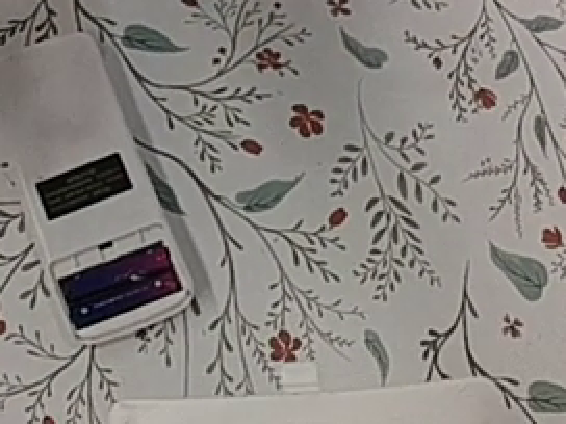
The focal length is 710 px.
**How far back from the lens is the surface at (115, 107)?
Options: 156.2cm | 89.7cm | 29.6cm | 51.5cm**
29.6cm

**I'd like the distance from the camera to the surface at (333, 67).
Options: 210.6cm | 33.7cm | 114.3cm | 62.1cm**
33.7cm

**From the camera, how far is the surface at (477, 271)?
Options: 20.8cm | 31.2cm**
31.2cm

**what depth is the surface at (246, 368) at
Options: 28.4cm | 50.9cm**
28.4cm

